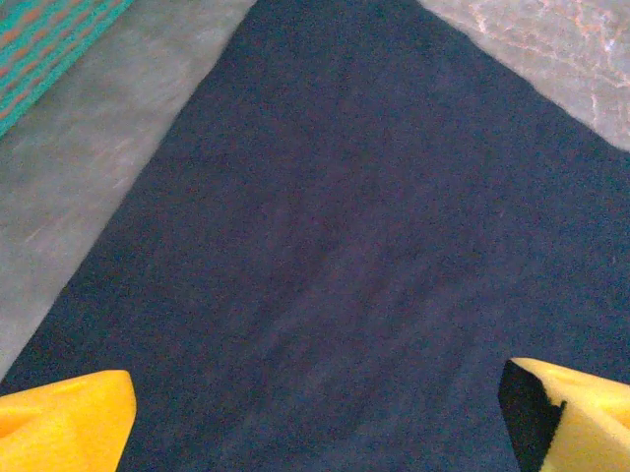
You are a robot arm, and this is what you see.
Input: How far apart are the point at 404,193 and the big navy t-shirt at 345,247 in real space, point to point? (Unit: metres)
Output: 0.050 m
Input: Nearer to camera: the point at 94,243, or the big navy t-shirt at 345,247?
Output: the point at 94,243
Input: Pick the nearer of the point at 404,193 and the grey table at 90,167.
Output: the grey table at 90,167
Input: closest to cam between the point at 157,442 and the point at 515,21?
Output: the point at 157,442
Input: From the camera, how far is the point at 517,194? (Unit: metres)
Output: 0.250 m
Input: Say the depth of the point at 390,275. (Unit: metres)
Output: 0.221 m
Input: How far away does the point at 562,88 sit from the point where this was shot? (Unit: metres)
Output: 0.273 m
